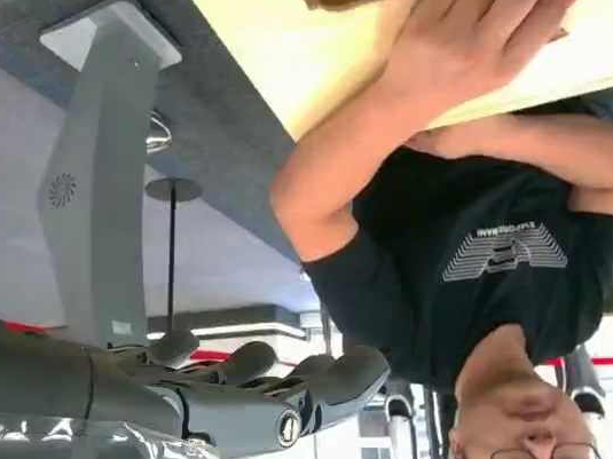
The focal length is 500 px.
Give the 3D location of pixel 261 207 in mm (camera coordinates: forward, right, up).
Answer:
(2739, -254, 119)

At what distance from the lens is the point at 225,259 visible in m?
3.595

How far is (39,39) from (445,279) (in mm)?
1316

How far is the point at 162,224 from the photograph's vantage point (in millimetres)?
2750

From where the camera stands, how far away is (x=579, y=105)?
819 mm

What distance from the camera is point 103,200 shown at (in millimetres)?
1155

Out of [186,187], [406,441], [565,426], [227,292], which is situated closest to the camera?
[565,426]

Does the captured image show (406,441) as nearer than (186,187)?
Yes

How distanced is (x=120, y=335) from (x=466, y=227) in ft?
2.533

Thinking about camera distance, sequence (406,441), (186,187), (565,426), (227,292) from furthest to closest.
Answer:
(227,292) → (186,187) → (406,441) → (565,426)

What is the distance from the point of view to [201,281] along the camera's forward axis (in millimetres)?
4111

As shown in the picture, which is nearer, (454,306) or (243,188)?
(454,306)

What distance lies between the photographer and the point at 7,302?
4.230 metres

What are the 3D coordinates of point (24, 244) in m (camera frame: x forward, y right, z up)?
(2.941, -1.793, -0.092)

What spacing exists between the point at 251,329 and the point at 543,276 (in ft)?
15.008

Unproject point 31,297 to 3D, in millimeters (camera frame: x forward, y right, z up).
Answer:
(4100, -2444, -600)

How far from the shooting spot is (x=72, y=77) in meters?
1.544

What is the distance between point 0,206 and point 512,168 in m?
2.485

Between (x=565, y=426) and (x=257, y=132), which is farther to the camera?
(x=257, y=132)

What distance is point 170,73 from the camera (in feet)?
5.208

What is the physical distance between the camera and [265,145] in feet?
6.851

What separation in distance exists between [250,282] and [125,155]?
122.33 inches

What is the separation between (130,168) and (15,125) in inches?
32.40
